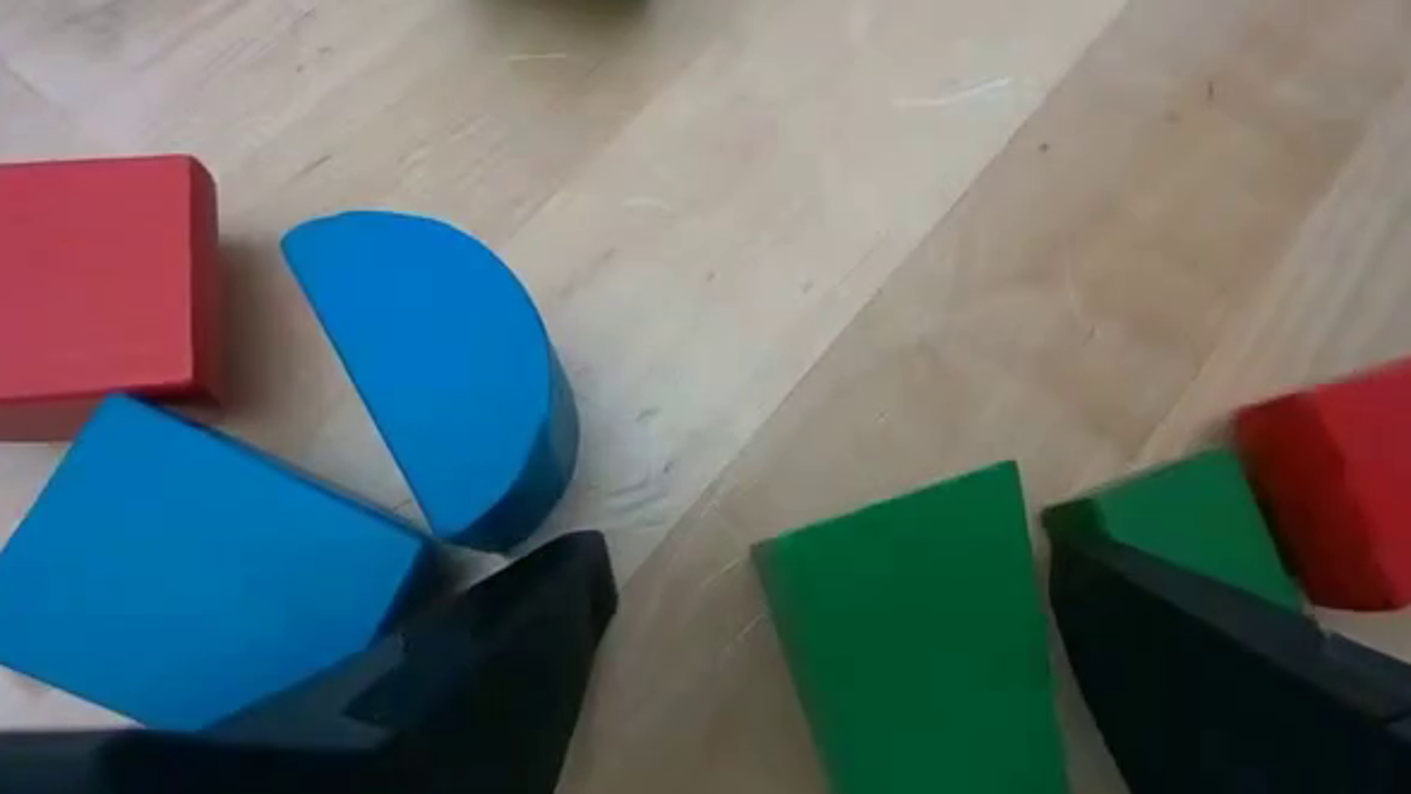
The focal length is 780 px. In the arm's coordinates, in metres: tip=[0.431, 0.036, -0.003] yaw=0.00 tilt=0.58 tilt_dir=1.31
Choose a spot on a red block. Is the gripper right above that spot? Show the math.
Red block: pixel (1385, 471)
Spot straight below the gripper: (816, 574)
Offset right in the image ≈ 0.073 m
Offset up in the image ≈ 0.013 m
Image right, in the arm's axes = (cos(yaw), sin(yaw)) = (cos(0.00), sin(0.00)) = (1.000, 0.000)
Image up, in the arm's axes = (-sin(yaw), cos(yaw)) = (0.000, 1.000)
Move = offset right × image right + offset up × image up = 0.073 × (1.000, 0.000) + 0.013 × (0.000, 1.000) = (0.073, 0.013) m
Target = tip + move = (0.431, 0.036) + (0.073, 0.013) = (0.504, 0.049) m
Length of the move = √(0.073² + 0.013²) = 0.074 m
Lined up (within 0.02 m)? 0.074 ≥ 0.02, so no
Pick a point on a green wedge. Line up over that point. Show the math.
Green wedge: pixel (934, 660)
Spot straight below the gripper: (816, 574)
Offset right in the image ≈ 0.008 m
Offset up in the image ≈ -0.011 m
Image right, in the arm's axes = (cos(yaw), sin(yaw)) = (cos(0.00), sin(0.00)) = (1.000, 0.000)
Image up, in the arm's axes = (-sin(yaw), cos(yaw)) = (0.000, 1.000)
Move = offset right × image right + offset up × image up = 0.008 × (1.000, 0.000) + (-0.011) × (0.000, 1.000) = (0.008, -0.011) m
Target = tip + move = (0.431, 0.036) + (0.008, -0.011) = (0.439, 0.025) m
Length of the move = √(0.008² + (-0.011)²) = 0.014 m
Already lined up (within 0.02 m)? 0.014 < 0.02, so yes
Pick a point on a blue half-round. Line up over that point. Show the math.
Blue half-round: pixel (440, 361)
Spot straight below the gripper: (816, 574)
Offset right in the image ≈ -0.047 m
Offset up in the image ≈ 0.020 m
Image right, in the arm's axes = (cos(yaw), sin(yaw)) = (cos(0.00), sin(0.00)) = (1.000, 0.000)
Image up, in the arm's axes = (-sin(yaw), cos(yaw)) = (0.000, 1.000)
Move = offset right × image right + offset up × image up = -0.047 × (1.000, 0.000) + 0.020 × (0.000, 1.000) = (-0.047, 0.020) m
Target = tip + move = (0.431, 0.036) + (-0.047, 0.020) = (0.384, 0.056) m
Length of the move = √((-0.047)² + 0.020²) = 0.051 m
Already lined up (within 0.02 m)? 0.051 ≥ 0.02, so no
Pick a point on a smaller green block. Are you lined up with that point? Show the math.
Smaller green block: pixel (1184, 519)
Spot straight below the gripper: (816, 574)
Offset right in the image ≈ 0.046 m
Offset up in the image ≈ 0.006 m
Image right, in the arm's axes = (cos(yaw), sin(yaw)) = (cos(0.00), sin(0.00)) = (1.000, 0.000)
Image up, in the arm's axes = (-sin(yaw), cos(yaw)) = (0.000, 1.000)
Move = offset right × image right + offset up × image up = 0.046 × (1.000, 0.000) + 0.006 × (0.000, 1.000) = (0.046, 0.006) m
Target = tip + move = (0.431, 0.036) + (0.046, 0.006) = (0.477, 0.042) m
Length of the move = √(0.046² + 0.006²) = 0.046 m
Lined up (within 0.02 m)? 0.046 ≥ 0.02, so no
